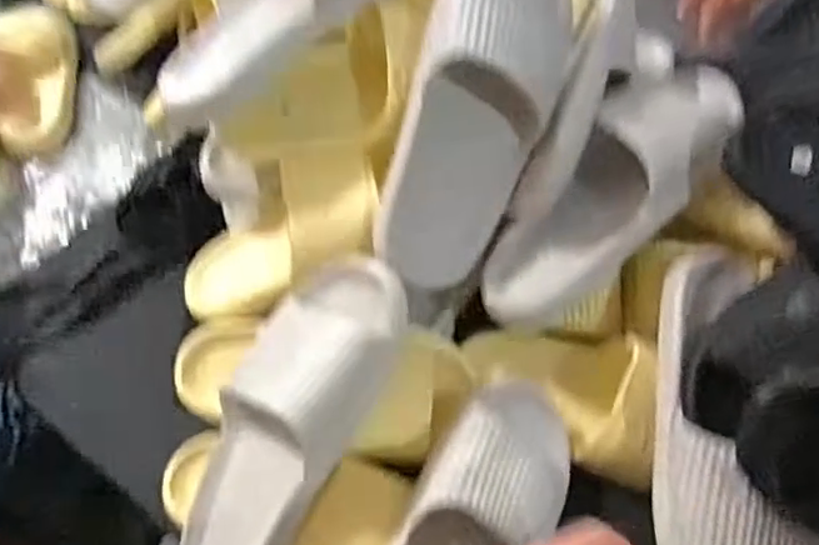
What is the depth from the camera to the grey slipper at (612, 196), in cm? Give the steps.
Edges: (708, 68), (519, 327)
Physical size parallel to the image plane ≈ 25.5 cm
Size in the image = √((708 - 519)² + (327 - 68)²) = 321 px
Focal length ≈ 750 px
Depth = focal length × physical size / size in the image = 750 × 25.5 / 321 = 59.6 cm
